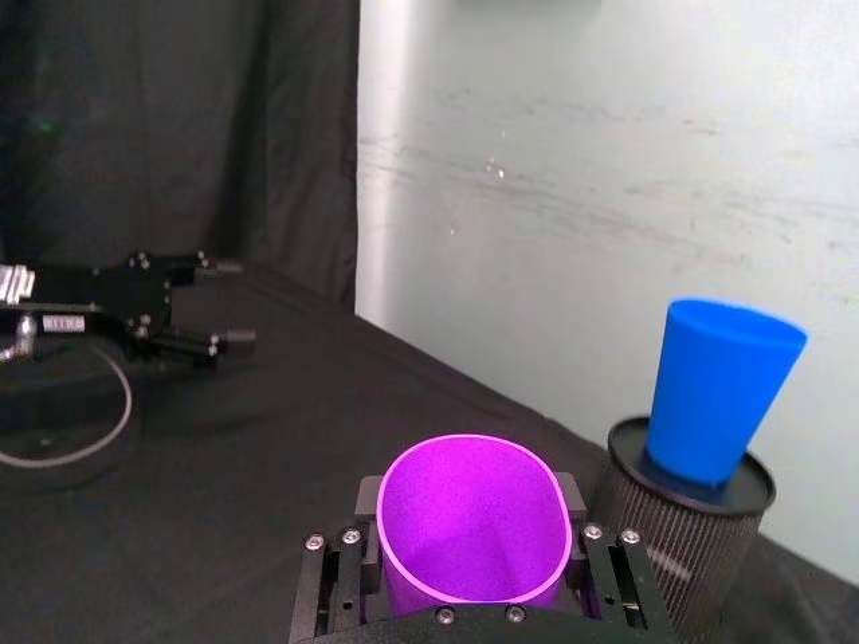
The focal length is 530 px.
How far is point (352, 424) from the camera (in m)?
0.449
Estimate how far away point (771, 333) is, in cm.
27.1
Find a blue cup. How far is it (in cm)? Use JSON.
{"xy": [729, 356], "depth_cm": 23.7}
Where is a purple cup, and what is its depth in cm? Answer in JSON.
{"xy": [475, 530], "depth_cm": 16.9}
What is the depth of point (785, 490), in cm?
63.4
